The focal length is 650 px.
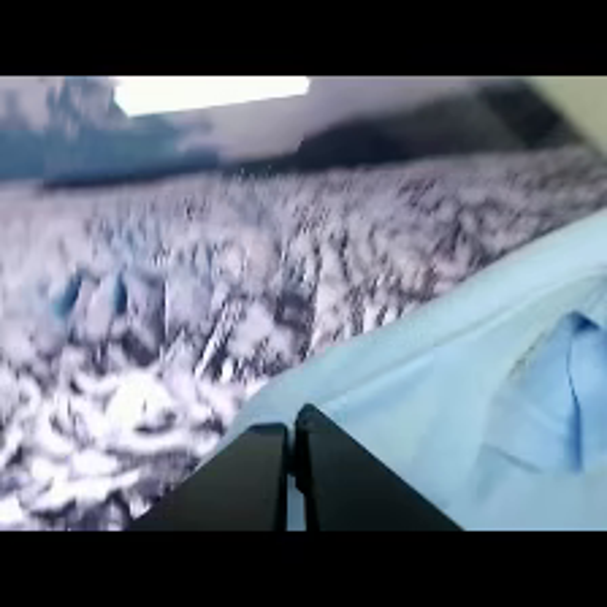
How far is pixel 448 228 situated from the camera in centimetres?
81.2

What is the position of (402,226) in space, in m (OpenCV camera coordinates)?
(0.143, -0.108, 0.791)

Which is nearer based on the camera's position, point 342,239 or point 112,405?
point 112,405

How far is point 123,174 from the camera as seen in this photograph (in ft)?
2.334

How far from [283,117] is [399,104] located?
17.3 cm

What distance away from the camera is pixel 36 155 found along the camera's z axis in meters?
0.670

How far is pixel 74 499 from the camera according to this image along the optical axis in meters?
0.478

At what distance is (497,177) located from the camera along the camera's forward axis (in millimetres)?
915

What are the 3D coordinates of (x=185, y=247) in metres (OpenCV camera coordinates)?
(-0.102, -0.069, 0.671)

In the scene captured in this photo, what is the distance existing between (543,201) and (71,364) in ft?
2.230

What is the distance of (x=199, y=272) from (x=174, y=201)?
0.337ft

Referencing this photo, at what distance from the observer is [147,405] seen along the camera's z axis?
544mm

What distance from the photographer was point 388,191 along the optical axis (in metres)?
0.828

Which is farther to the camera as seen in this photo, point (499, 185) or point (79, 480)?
point (499, 185)

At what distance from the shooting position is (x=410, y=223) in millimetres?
799

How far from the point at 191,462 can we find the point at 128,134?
0.387m

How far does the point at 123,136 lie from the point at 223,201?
13.0 centimetres

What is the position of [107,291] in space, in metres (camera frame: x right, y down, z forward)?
(-0.165, -0.022, 0.606)

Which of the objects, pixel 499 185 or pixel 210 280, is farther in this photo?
pixel 499 185

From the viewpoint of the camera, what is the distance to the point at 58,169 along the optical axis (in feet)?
2.229

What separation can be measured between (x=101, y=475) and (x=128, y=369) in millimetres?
99
